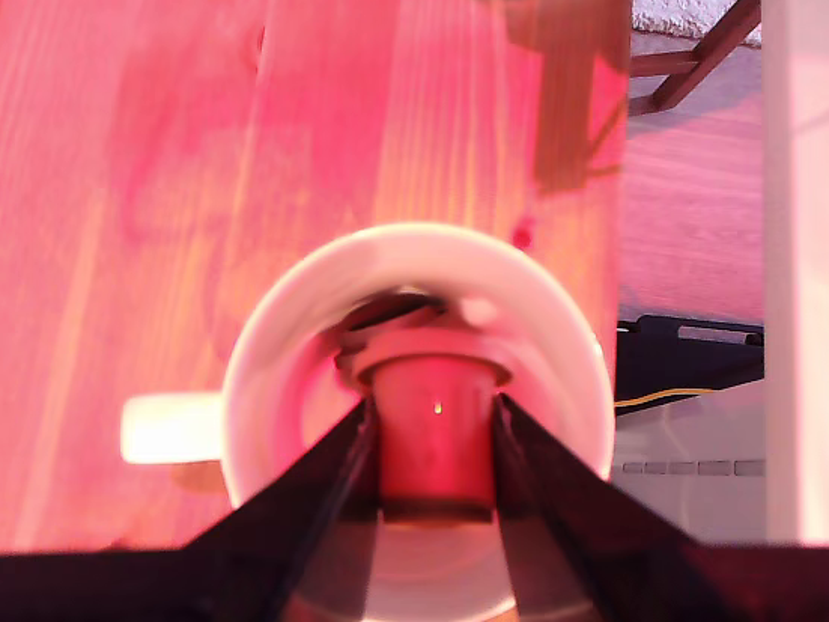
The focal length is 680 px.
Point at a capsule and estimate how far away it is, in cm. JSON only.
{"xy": [432, 431], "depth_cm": 10.6}
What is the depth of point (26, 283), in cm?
22.0
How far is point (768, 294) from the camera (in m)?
0.23
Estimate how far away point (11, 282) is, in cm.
22.0
